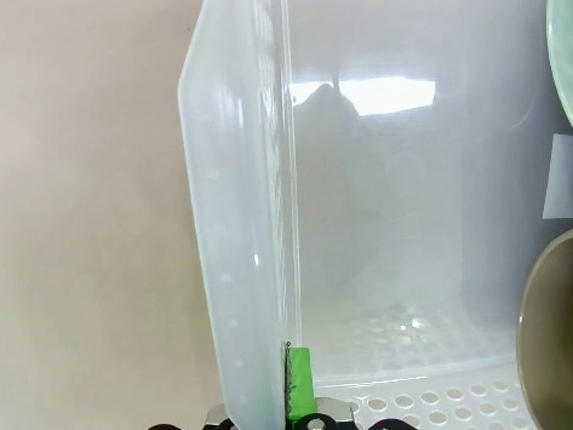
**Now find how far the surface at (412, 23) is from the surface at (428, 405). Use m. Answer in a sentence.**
Taking depth into account, the surface at (428, 405) and the surface at (412, 23) are 0.176 m apart.

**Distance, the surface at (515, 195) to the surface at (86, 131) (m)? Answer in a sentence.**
A straight line from the surface at (515, 195) to the surface at (86, 131) would be 0.189 m long.

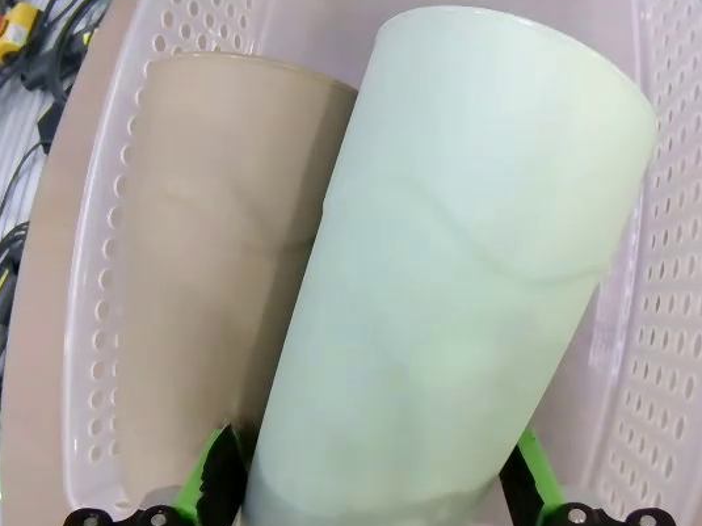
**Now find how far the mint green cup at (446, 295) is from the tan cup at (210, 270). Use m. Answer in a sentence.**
Taking depth into account, the tan cup at (210, 270) and the mint green cup at (446, 295) are 0.067 m apart.

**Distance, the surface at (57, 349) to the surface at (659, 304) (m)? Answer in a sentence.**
A straight line from the surface at (57, 349) to the surface at (659, 304) would be 0.317 m long.

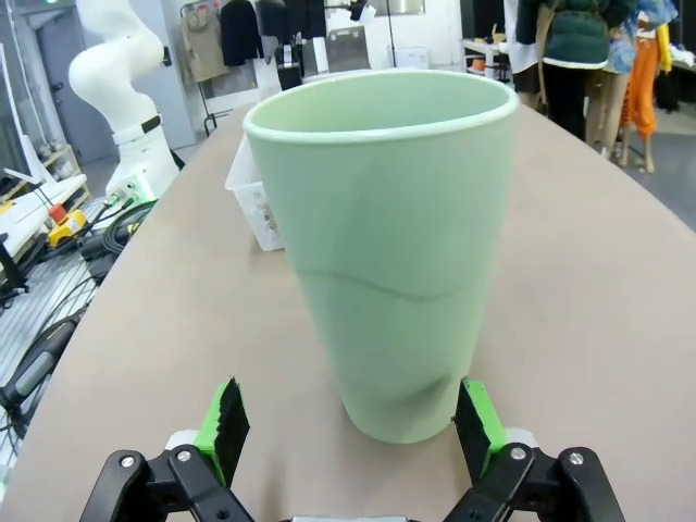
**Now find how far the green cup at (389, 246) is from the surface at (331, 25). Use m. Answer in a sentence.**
Taking depth into account, the surface at (331, 25) and the green cup at (389, 246) are 3.947 m apart.

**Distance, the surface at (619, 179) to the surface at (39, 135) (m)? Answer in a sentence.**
A straight line from the surface at (619, 179) to the surface at (39, 135) would be 3.770 m long.

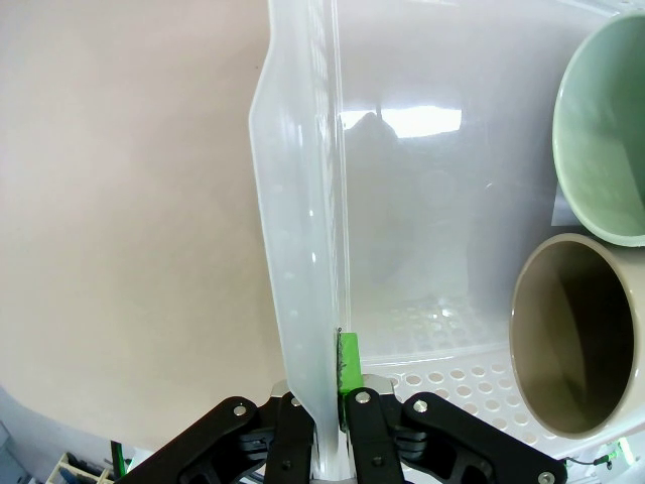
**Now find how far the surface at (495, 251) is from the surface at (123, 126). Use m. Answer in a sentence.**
Taking depth into account, the surface at (123, 126) and the surface at (495, 251) are 0.213 m apart.

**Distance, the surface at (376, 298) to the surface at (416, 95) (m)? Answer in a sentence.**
A straight line from the surface at (376, 298) to the surface at (416, 95) would be 0.109 m long.

